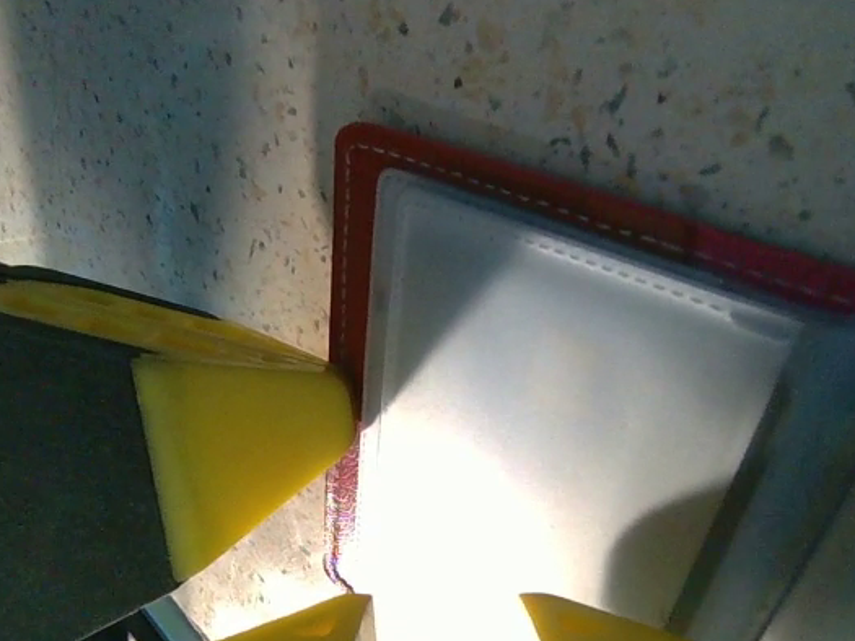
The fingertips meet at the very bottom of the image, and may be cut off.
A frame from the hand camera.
Question: Check whether the pale inner pocket @ (565, 399) lies right of the TCP.
Answer: yes

Question: Determine the vertical component, in the gripper camera image, of the pale inner pocket @ (565, 399)'s offset from the gripper's pointing line. Measure in cm.
Answer: up 3.5

